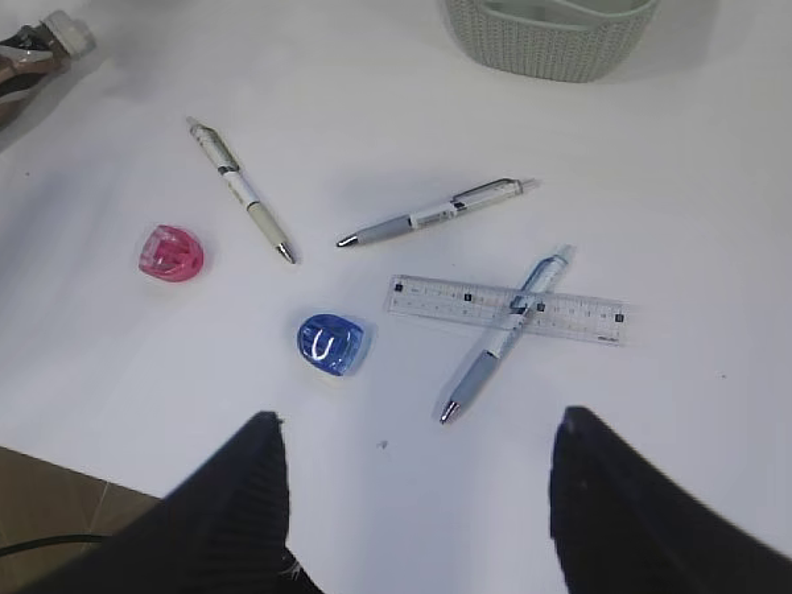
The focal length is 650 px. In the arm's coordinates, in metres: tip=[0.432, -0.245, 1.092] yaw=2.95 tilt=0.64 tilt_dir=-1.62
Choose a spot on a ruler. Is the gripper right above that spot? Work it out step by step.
Ruler: pixel (578, 317)
Spot straight below the gripper: (455, 425)
Offset right in the image ≈ 0.082 m
Offset up in the image ≈ 0.070 m
Image right, in the arm's axes = (cos(yaw), sin(yaw)) = (cos(2.95), sin(2.95)) = (-0.982, 0.190)
Image up, in the arm's axes = (-sin(yaw), cos(yaw)) = (-0.190, -0.982)
Move = offset right · image right + offset up · image up = 0.082 · (-0.982, 0.190) + 0.070 · (-0.190, -0.982) = (-0.094, -0.053) m
Goal = tip + move = (0.432, -0.245) + (-0.094, -0.053) = (0.338, -0.298) m
Distance to move = √((-0.094)² + (-0.053)²) = 0.108 m
Lined up (within 0.02 m)? 0.108 ≥ 0.02, so no
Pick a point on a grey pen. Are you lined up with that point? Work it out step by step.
Grey pen: pixel (493, 192)
Spot straight below the gripper: (455, 425)
Offset right in the image ≈ 0.029 m
Offset up in the image ≈ 0.164 m
Image right, in the arm's axes = (cos(yaw), sin(yaw)) = (cos(2.95), sin(2.95)) = (-0.982, 0.190)
Image up, in the arm's axes = (-sin(yaw), cos(yaw)) = (-0.190, -0.982)
Move = offset right · image right + offset up · image up = 0.029 · (-0.982, 0.190) + 0.164 · (-0.190, -0.982) = (-0.060, -0.156) m
Goal = tip + move = (0.432, -0.245) + (-0.060, -0.156) = (0.372, -0.401) m
Distance to move = √((-0.060)² + (-0.156)²) = 0.167 m
Lined up (within 0.02 m)? 0.167 ≥ 0.02, so no
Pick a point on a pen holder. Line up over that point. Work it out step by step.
Pen holder: pixel (560, 40)
Spot straight below the gripper: (455, 425)
Offset right in the image ≈ 0.075 m
Offset up in the image ≈ 0.250 m
Image right, in the arm's axes = (cos(yaw), sin(yaw)) = (cos(2.95), sin(2.95)) = (-0.982, 0.190)
Image up, in the arm's axes = (-sin(yaw), cos(yaw)) = (-0.190, -0.982)
Move = offset right · image right + offset up · image up = 0.075 · (-0.982, 0.190) + 0.250 · (-0.190, -0.982) = (-0.121, -0.231) m
Goal = tip + move = (0.432, -0.245) + (-0.121, -0.231) = (0.311, -0.476) m
Distance to move = √((-0.121)² + (-0.231)²) = 0.261 m
Lined up already (within 0.02 m)? 0.261 ≥ 0.02, so no
